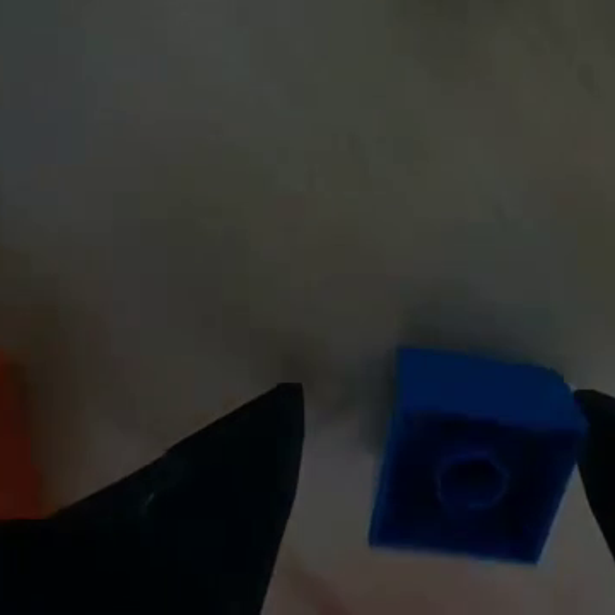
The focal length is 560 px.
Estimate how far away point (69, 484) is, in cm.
12.3
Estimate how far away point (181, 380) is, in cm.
11.3
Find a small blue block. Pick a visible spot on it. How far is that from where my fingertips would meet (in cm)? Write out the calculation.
Where the fingertips would meet: at (445, 404), depth ≈ 10.9 cm
Small blue block: at (491, 424), depth ≈ 9.0 cm
Forward = object depth − fingertip depth = 9.0 − 10.9 = -1.9 cm
Right of the fingertips ≈ 0.6 cm
Down from the fingertips ≈ 0.0 cm
Straight-line distance = √(forward² + right² + down²) = √((-1.9)² + 0.6² + 0.0²) = 2.0 cm
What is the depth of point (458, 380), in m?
0.100
